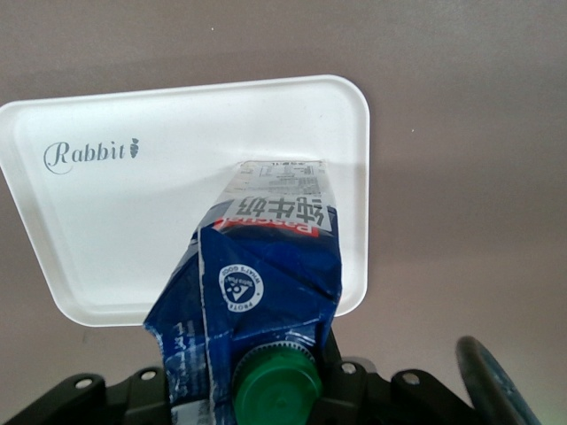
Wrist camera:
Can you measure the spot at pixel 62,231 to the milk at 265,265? approx. 27.9cm
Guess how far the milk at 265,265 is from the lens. approx. 12.3cm
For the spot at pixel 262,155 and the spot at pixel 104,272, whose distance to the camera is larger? the spot at pixel 104,272
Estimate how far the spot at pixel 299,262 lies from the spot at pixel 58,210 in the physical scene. approx. 28.1cm
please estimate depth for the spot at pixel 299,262 approx. 12.5cm
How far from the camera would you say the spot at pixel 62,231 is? approx. 31.7cm
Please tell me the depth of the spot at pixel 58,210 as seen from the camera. approx. 30.9cm
